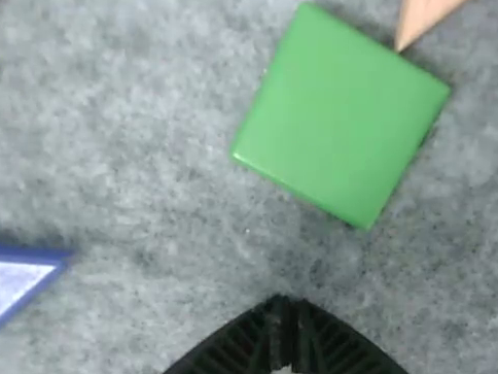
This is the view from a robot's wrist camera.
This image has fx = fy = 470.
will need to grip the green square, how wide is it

3.5 cm

